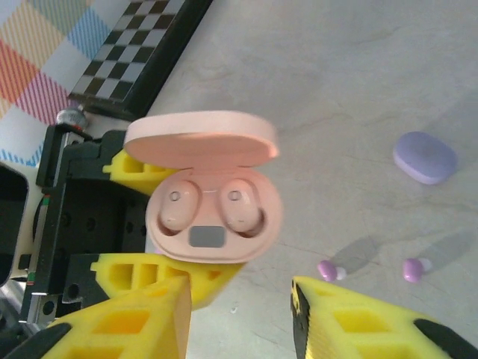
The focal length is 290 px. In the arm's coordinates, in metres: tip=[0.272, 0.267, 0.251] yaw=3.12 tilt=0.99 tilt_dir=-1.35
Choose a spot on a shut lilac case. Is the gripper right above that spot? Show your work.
Shut lilac case: at (425, 157)
Where the gripper would land: (323, 320)
Gap right in the picture ≈ 0.122 m
Gap up in the picture ≈ 0.143 m
Picture right, in the arm's axes = (cos(yaw), sin(yaw)) = (cos(3.12), sin(3.12)) = (-1.000, 0.022)
Picture up, in the arm's axes = (-sin(yaw), cos(yaw)) = (-0.022, -1.000)
Move = gap right * picture right + gap up * picture up = 0.122 * (-1.000, 0.022) + 0.143 * (-0.022, -1.000) = (-0.125, -0.140) m
Target = tip + move = (0.272, 0.267) + (-0.125, -0.140) = (0.147, 0.127) m
Length of the move = sqrt((-0.125)^2 + (-0.140)^2) = 0.188 m
Lined up (within 0.02 m)? 0.188 >= 0.02, so no
